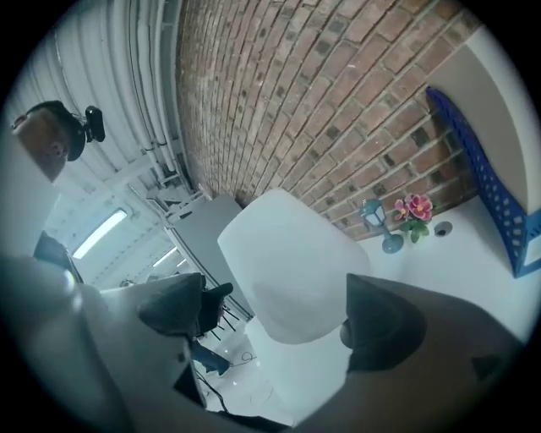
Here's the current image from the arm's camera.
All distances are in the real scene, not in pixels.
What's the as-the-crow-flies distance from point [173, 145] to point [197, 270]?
1796 millimetres.
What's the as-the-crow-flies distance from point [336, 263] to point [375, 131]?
369 millimetres.
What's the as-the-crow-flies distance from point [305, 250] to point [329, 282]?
43 millimetres.
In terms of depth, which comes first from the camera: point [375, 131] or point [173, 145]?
Point [375, 131].
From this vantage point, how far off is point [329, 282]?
120 millimetres.
